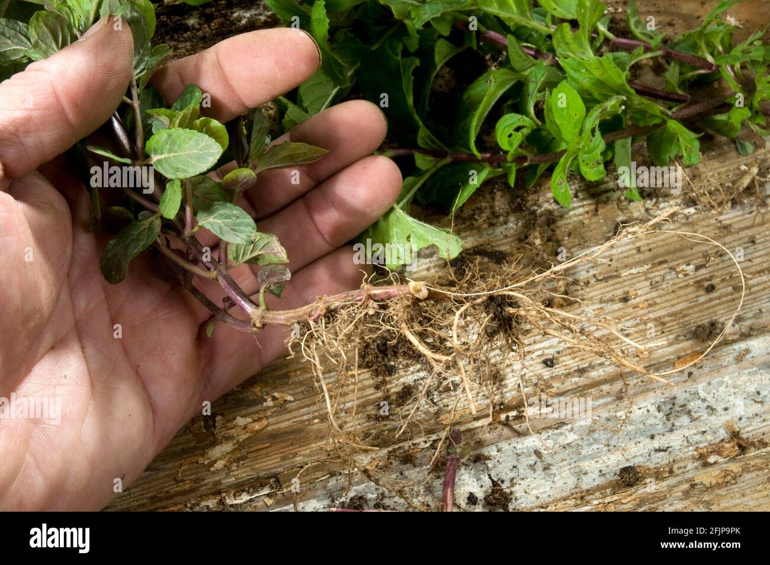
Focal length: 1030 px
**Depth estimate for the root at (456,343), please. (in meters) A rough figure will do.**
0.34

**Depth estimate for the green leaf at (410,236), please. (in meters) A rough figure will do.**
0.36

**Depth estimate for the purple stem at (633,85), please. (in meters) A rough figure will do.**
0.38

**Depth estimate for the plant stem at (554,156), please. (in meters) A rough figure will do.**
0.37

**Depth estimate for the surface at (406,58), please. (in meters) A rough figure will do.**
0.36

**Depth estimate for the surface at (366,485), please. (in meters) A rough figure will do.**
0.38

